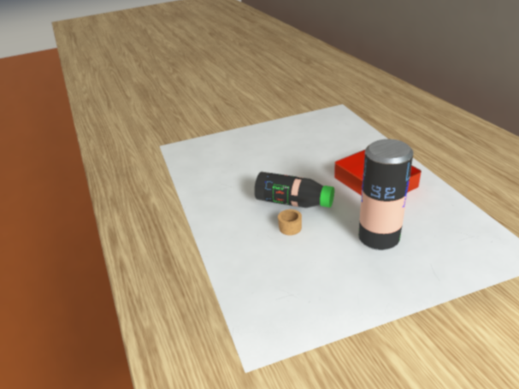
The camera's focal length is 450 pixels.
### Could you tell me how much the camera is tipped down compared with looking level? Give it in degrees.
34°

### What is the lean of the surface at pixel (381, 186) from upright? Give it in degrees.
0°

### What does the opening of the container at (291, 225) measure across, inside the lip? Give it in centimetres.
2.4 cm

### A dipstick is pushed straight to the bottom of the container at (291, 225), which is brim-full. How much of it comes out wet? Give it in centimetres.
1.6 cm

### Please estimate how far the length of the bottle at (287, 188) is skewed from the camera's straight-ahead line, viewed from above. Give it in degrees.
65°

